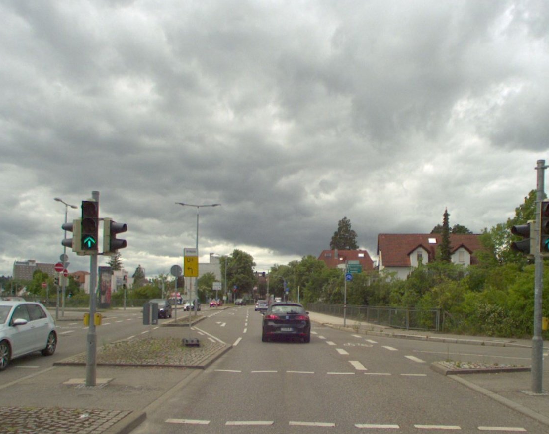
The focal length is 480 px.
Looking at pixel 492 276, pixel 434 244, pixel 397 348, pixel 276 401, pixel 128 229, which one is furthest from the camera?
pixel 434 244

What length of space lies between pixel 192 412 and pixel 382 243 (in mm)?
66813

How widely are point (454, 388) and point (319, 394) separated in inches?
102

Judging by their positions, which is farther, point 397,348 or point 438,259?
point 438,259

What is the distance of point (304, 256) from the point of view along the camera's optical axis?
70.4 meters

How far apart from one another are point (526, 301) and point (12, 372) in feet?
57.0

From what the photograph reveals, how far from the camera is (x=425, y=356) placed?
12642mm

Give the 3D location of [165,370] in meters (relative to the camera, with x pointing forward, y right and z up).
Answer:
(9.35, -2.19, -3.07)

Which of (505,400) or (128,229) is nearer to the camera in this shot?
(505,400)

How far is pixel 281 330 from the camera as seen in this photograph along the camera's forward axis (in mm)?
15807

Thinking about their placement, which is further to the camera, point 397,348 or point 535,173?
point 397,348

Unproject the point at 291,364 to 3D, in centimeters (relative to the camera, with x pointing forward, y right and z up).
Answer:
(1068, 41, -335)

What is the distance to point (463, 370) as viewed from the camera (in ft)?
30.8

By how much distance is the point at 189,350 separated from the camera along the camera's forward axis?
12.2 metres

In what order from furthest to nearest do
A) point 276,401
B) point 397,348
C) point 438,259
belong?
point 438,259, point 397,348, point 276,401

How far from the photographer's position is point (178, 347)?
42.1ft

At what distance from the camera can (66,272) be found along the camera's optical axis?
114 feet

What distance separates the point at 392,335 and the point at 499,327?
14.0 feet

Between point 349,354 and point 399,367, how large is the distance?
8.24 feet

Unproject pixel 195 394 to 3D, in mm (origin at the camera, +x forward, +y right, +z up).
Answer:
(7273, -1244, -2780)

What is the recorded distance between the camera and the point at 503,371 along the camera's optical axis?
9.48 meters

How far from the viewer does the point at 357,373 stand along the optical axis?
30.9 ft

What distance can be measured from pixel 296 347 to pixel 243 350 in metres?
1.88
